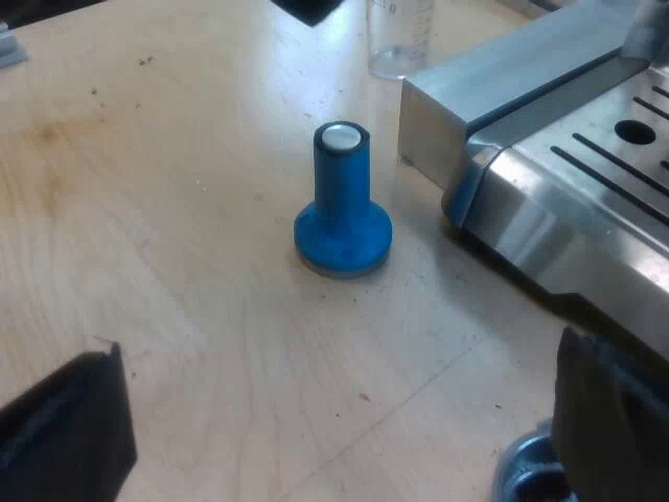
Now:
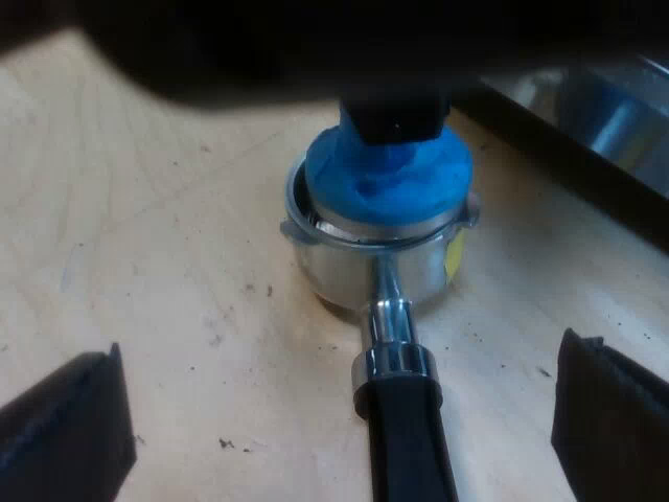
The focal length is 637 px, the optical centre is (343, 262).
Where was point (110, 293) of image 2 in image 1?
out of view
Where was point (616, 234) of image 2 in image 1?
out of view
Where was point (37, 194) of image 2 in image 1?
[209, 449]
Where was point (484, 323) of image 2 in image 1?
out of view
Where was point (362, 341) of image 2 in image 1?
out of view
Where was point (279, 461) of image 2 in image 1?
out of view
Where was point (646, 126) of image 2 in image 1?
out of view
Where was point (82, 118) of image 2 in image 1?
[246, 356]
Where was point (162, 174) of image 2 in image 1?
[324, 427]
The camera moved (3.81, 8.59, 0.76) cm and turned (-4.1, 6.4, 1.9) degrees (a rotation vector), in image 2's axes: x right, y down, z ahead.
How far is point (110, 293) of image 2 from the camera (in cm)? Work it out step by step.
In image 1: out of view, so can't triangulate
Depth by eye ≈ 22.3 cm
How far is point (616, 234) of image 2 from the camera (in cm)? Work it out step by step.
In image 1: out of view, so can't triangulate
Depth by eye ≈ 25.3 cm
